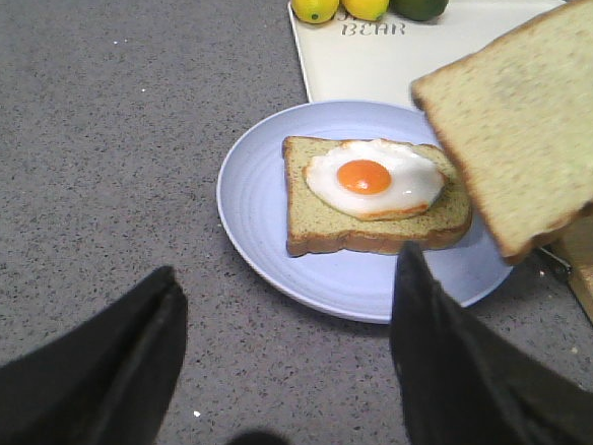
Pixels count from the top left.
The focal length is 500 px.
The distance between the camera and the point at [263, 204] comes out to 0.39 meters.
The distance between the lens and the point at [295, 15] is 0.61 meters.
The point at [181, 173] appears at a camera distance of 0.41 meters.
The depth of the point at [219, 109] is 0.48 meters.
